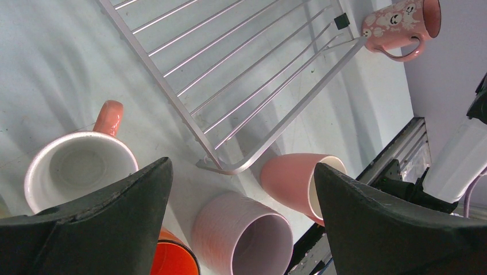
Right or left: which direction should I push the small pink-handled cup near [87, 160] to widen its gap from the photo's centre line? left
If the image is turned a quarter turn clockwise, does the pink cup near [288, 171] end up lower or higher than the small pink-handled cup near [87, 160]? lower
